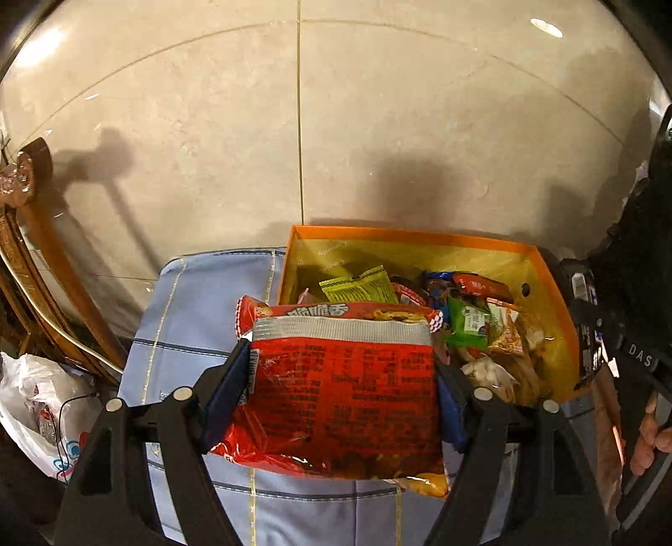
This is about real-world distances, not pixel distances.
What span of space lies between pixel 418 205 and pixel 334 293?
0.14 m

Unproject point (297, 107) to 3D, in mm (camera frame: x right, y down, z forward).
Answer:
(-33, -154, 196)

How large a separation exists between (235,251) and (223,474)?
0.975ft

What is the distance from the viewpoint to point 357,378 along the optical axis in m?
0.09

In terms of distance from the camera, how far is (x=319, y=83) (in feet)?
0.58

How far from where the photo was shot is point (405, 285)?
29.4 cm

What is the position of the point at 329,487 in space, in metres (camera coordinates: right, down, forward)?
(-0.004, 0.231, 0.214)

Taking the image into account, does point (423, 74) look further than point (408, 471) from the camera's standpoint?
Yes

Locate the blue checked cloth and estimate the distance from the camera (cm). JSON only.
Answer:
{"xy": [198, 302], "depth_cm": 34.8}

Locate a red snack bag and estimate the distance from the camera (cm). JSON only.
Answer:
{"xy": [345, 391], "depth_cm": 9.1}

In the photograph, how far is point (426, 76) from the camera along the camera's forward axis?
0.16 m

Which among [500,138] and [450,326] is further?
[450,326]

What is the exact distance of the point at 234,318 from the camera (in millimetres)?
337

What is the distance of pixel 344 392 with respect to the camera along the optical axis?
9.1 cm

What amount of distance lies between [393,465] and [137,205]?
39.3cm

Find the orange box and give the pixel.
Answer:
(559, 302)

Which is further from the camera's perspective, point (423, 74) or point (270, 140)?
point (270, 140)

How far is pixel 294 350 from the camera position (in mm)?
101

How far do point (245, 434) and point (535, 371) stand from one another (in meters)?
0.35

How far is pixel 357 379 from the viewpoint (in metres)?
0.09
